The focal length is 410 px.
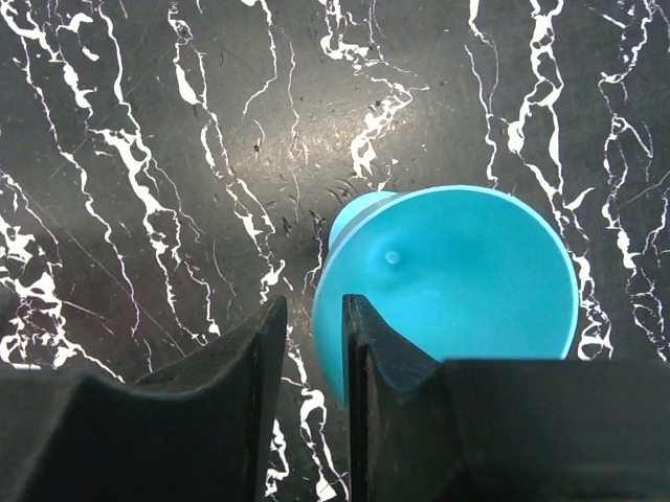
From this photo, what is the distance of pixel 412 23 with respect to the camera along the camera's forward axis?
0.880 ft

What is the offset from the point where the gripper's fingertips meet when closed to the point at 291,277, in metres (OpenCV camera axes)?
(-0.023, -0.001, 0.143)

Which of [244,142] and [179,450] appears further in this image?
[244,142]

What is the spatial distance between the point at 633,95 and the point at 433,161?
14.4 centimetres

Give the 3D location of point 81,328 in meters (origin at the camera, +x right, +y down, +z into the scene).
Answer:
(-0.183, 0.053, 0.293)

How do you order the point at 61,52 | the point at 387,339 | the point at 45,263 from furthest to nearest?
the point at 45,263, the point at 61,52, the point at 387,339

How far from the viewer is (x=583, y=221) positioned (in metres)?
0.29

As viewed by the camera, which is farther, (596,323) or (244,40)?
(596,323)

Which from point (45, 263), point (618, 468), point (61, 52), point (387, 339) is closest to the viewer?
point (618, 468)

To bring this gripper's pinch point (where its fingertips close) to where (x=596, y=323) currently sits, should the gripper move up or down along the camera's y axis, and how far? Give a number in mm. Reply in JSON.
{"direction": "down", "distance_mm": 34}

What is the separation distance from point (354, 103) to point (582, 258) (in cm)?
19.8

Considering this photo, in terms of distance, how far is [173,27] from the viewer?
0.27m

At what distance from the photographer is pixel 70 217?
0.923ft

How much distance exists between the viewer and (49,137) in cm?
27.3

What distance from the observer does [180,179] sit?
0.28m

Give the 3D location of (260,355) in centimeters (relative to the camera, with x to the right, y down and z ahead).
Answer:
(-1.7, 2.2, 9.2)

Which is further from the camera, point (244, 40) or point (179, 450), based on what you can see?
point (244, 40)

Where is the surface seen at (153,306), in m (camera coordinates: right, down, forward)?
(-0.130, 0.037, 0.292)

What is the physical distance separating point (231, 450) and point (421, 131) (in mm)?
254

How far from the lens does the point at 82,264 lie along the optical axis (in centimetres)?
28.6

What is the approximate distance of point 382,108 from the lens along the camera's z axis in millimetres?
276

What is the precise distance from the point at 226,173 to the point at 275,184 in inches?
1.34

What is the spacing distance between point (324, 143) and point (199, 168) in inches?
3.39

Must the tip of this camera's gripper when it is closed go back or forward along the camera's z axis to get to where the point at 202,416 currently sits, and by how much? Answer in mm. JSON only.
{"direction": "back", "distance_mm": 99}

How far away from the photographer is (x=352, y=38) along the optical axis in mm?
269

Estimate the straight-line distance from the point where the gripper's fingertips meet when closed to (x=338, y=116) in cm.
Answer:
16.8
